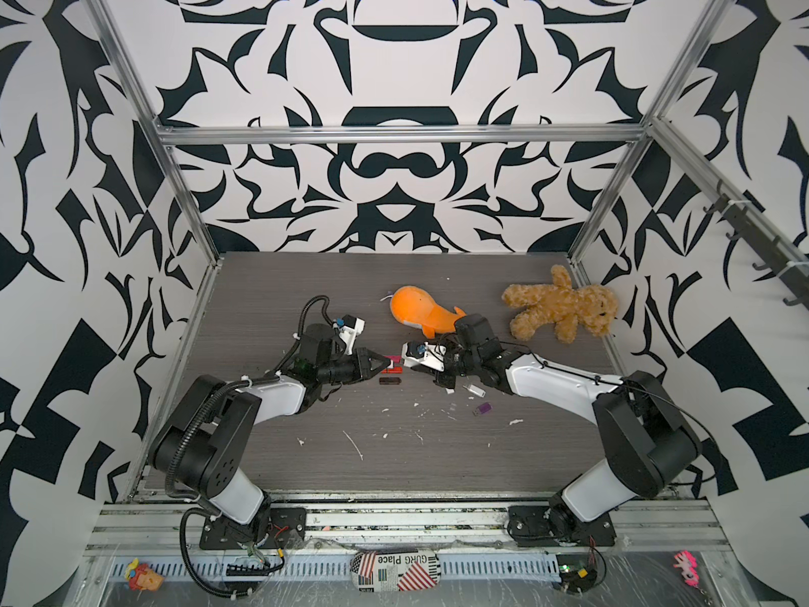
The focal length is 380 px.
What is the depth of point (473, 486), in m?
0.811
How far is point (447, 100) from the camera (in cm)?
89.5
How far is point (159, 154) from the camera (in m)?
0.967
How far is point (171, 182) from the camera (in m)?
1.017
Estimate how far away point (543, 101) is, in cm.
90.4
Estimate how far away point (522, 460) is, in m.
0.839
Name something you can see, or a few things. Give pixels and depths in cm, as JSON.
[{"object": "white usb drive long", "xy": [474, 389], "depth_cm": 93.4}, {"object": "small electronics board", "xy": [574, 569], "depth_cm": 72.5}, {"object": "red yellow toy figure", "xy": [139, 575], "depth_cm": 67.8}, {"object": "pink toy figure", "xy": [688, 564], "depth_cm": 71.2}, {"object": "brown teddy bear", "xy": [592, 308], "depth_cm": 100.0}]
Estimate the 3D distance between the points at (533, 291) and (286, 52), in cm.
81.9
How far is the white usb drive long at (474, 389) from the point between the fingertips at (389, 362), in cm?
23.1
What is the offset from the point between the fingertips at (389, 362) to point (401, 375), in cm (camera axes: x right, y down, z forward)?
3.5, 4.8, 9.2
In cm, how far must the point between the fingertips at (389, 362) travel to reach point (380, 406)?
12.3
